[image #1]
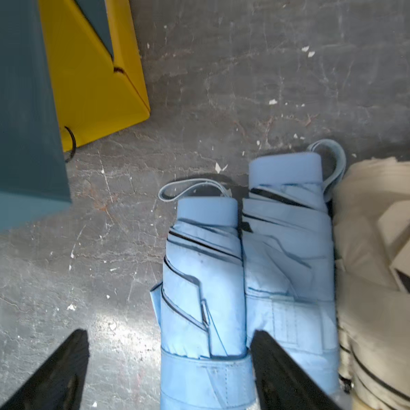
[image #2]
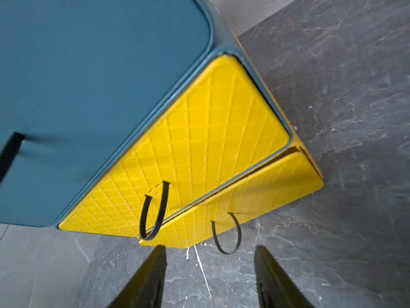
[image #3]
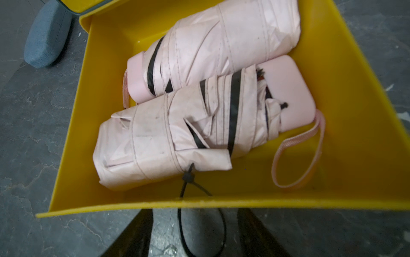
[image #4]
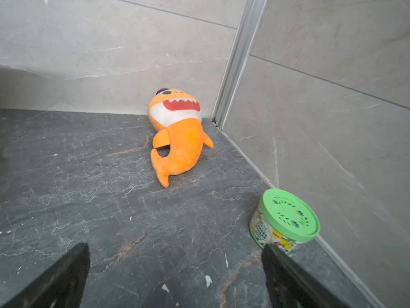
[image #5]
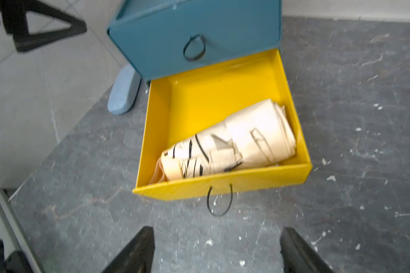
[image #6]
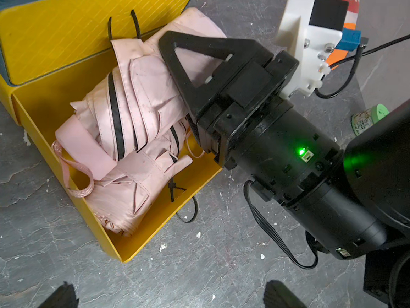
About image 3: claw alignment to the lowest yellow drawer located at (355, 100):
right 7.3cm; up 6.8cm
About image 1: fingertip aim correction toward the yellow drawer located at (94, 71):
left 6.5cm; up 9.5cm
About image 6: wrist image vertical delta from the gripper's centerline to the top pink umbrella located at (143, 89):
up 5.4cm
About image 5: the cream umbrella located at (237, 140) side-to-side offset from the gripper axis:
right 1.4cm
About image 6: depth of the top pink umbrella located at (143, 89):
18.0cm
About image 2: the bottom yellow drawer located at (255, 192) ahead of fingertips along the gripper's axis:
5.1cm
